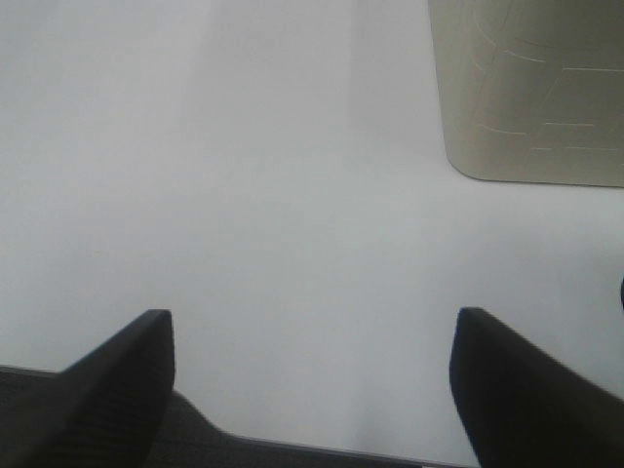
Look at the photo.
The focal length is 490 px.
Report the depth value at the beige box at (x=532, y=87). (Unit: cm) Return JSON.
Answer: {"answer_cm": 33.4}
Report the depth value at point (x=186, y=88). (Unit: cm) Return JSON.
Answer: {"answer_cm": 48.3}
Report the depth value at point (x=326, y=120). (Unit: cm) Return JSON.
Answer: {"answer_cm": 46.4}
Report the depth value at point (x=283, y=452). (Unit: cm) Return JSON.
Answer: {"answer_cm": 31.0}
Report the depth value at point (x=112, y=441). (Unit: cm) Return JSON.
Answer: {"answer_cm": 8.7}
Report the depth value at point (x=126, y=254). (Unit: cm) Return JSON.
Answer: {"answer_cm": 38.3}
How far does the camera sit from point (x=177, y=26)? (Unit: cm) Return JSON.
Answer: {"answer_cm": 53.3}
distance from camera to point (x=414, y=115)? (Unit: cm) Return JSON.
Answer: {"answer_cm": 46.9}
